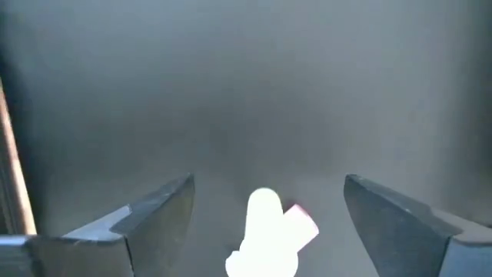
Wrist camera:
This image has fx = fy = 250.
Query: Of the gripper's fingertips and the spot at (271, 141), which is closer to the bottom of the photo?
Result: the gripper's fingertips
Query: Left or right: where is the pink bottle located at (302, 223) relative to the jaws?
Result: right
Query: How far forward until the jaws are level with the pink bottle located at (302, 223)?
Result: 0.057 m
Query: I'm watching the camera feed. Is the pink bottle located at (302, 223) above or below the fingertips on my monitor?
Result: below
